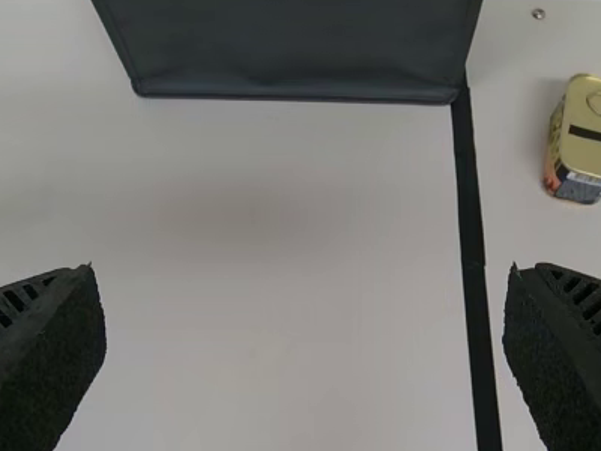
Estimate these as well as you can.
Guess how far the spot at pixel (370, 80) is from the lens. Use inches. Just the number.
20.5

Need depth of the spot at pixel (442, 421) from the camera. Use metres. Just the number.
0.411

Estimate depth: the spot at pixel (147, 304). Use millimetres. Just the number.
463

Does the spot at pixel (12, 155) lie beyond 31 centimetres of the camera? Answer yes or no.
yes

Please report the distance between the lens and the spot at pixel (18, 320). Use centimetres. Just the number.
9.4

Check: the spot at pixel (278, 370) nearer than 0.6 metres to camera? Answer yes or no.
yes

